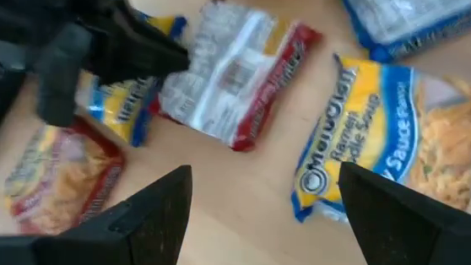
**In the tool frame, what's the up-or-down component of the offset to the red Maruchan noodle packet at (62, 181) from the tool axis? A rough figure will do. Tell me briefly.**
You need 9 cm down.

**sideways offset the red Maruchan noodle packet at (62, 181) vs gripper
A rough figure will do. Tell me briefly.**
20 cm to the left, roughly.

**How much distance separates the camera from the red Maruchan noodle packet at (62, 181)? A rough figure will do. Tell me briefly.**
That's 29 cm.

